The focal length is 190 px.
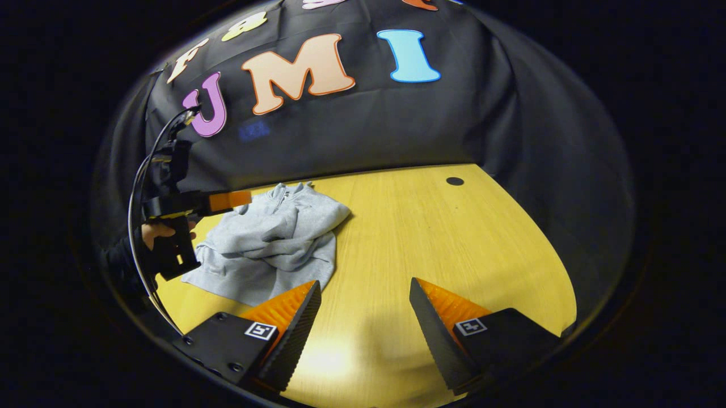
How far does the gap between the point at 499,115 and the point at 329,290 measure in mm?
843

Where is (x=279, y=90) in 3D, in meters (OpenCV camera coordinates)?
(-0.295, -0.469, 0.457)

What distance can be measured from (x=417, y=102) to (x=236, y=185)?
0.858 m

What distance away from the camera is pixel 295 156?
63.5 cm

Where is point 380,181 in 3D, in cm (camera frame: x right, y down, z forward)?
(5.7, -10.2, 59.5)

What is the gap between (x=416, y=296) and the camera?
130 millimetres

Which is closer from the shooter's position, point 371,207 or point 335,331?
point 335,331

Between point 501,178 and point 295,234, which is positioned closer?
point 295,234

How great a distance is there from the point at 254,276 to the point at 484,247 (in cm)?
46.2

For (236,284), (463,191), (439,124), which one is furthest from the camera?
(439,124)

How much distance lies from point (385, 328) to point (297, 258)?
8.23 inches

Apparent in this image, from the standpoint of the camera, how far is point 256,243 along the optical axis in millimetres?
349

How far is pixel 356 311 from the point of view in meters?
0.237

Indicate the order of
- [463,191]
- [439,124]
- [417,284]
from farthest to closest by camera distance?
[439,124] → [463,191] → [417,284]

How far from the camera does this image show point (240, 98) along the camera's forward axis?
1.441 feet

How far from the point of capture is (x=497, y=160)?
22.38 inches

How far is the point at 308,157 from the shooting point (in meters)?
0.640

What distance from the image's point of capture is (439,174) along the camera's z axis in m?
0.572

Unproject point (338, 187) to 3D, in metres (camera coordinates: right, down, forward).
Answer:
(-0.086, -0.082, 0.606)

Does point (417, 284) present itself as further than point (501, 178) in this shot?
No

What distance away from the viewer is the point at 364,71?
434 millimetres

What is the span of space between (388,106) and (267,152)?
0.490 metres

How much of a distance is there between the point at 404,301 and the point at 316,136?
0.612 meters
